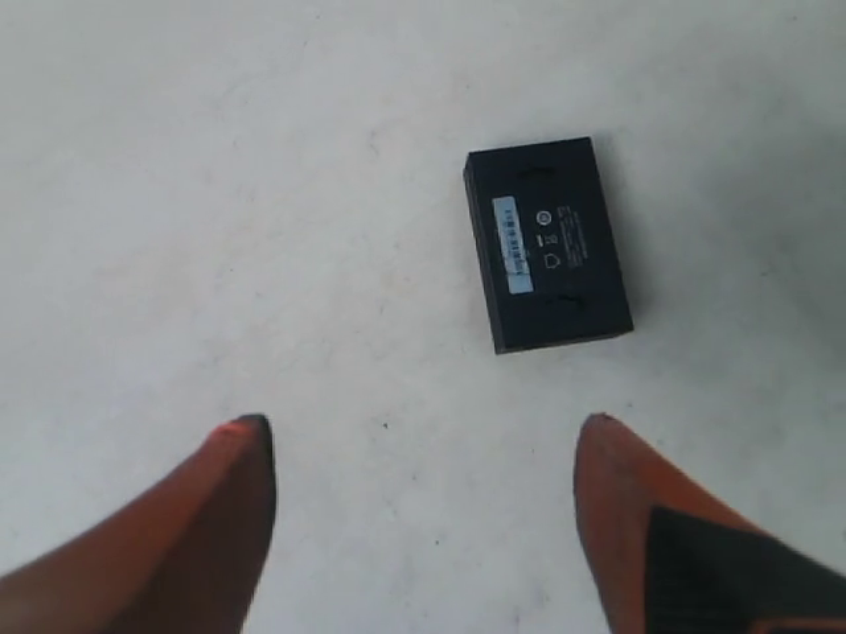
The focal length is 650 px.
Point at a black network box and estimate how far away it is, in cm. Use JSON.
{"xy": [542, 227], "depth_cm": 26.1}
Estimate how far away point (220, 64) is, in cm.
29.5
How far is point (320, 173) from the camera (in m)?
0.29
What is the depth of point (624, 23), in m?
0.31
